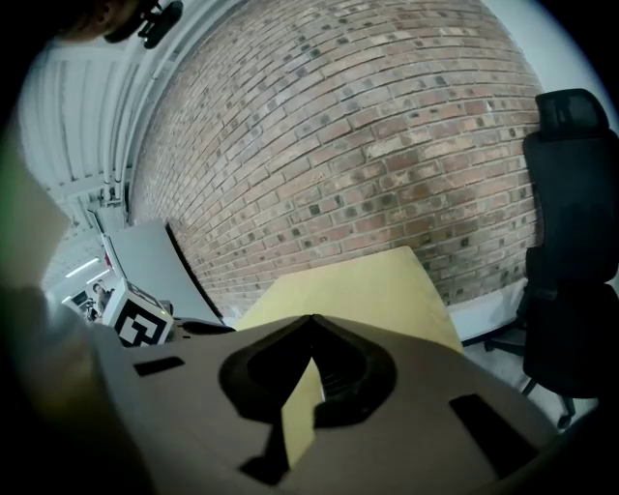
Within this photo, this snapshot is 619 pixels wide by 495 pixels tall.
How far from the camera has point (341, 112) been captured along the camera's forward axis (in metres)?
0.399

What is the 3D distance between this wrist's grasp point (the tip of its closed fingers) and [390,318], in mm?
244

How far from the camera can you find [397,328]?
22.5cm

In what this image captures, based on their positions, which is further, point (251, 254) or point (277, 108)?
point (251, 254)

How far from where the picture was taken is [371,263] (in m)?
0.489

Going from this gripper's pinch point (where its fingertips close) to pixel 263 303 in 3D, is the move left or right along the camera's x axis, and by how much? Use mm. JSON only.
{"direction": "left", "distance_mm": 182}

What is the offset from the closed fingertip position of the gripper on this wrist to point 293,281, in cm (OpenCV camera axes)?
(-7.1, 12.2, 51.7)

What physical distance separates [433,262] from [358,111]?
629 mm

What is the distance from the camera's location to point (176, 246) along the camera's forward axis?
113.7 centimetres

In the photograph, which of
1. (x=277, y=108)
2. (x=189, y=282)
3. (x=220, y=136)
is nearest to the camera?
(x=277, y=108)

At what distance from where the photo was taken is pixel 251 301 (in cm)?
96.3

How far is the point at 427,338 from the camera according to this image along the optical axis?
0.571ft

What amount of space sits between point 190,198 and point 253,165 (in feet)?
2.047

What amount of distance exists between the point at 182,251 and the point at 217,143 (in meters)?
1.097

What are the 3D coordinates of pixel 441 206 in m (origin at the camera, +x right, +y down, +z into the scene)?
(0.459, -0.126, 0.405)

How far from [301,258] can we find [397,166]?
0.542m

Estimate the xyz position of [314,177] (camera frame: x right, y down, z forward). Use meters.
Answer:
(0.013, -0.244, 0.521)

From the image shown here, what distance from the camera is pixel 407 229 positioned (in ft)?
1.568

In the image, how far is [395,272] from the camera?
1.261 feet

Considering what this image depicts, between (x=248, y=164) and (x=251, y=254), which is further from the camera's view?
(x=251, y=254)

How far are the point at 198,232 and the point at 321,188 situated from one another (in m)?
0.935

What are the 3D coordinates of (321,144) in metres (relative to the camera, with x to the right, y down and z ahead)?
(0.037, -0.351, 0.466)

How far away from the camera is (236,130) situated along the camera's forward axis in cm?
53.4

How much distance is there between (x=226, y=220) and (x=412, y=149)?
3.003 feet

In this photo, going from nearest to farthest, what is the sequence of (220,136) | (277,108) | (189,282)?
(277,108) < (220,136) < (189,282)

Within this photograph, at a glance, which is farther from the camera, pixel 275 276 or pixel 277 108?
pixel 275 276

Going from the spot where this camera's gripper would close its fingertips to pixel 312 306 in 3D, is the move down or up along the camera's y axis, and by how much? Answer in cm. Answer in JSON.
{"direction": "down", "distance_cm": 13.6}
